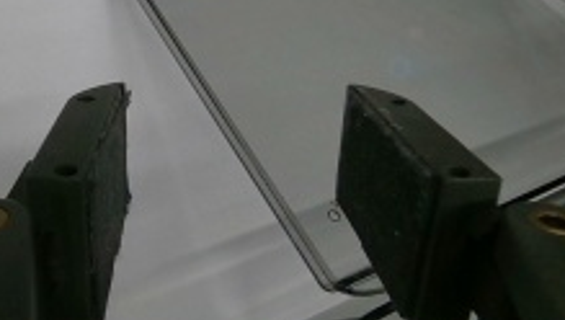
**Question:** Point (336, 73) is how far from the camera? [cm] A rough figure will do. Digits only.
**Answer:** 20

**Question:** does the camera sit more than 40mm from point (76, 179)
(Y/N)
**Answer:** Y

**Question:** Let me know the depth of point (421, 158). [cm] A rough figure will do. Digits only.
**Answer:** 8

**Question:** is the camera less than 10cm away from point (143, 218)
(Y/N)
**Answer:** N

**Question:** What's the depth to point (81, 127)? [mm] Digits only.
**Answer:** 83

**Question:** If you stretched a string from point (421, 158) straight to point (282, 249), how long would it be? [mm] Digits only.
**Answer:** 87

